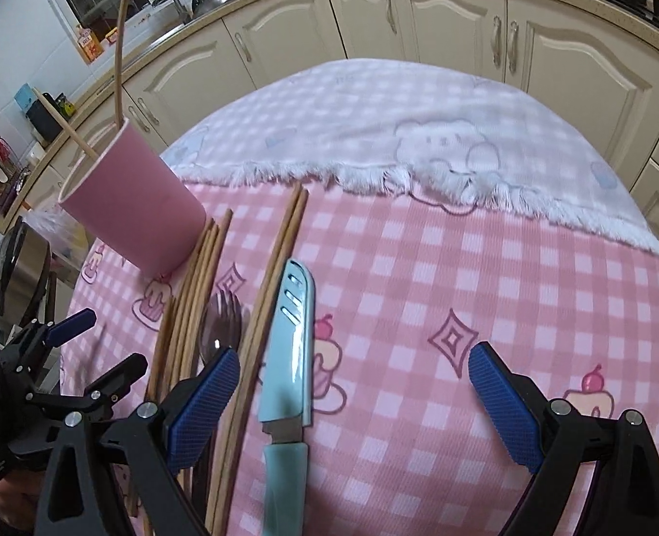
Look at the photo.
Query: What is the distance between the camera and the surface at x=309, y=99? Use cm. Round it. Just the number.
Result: 28
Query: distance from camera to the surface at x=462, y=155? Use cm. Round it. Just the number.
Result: 18
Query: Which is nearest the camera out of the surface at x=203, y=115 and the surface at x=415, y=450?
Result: surface at x=415, y=450
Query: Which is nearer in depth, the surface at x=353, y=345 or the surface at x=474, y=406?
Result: surface at x=474, y=406
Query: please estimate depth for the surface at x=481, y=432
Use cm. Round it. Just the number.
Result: 11
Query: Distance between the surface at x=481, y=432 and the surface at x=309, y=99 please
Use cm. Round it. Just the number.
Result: 32
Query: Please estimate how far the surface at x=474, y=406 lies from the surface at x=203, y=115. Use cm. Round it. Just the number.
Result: 126
